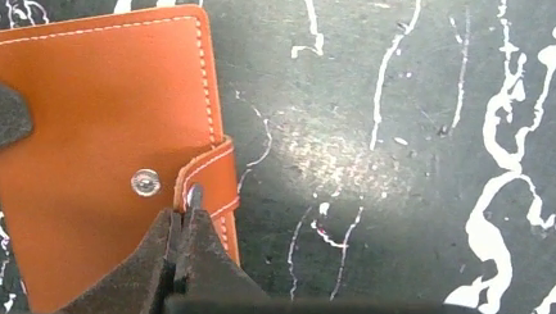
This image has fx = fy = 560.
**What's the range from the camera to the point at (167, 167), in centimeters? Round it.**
17 centimeters.

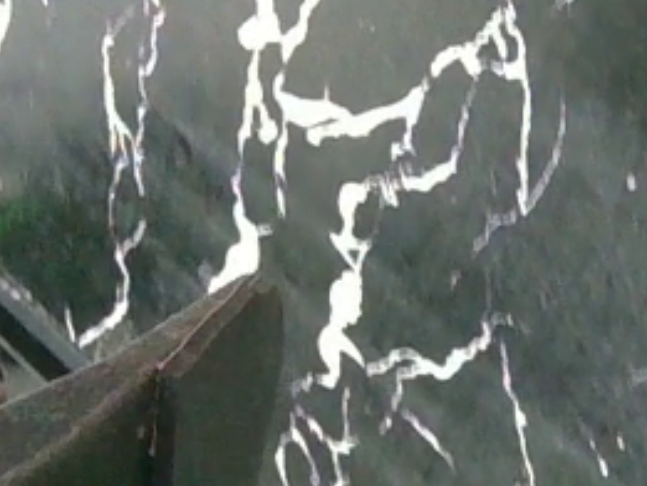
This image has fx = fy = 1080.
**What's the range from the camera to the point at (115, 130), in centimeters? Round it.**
30 centimeters.

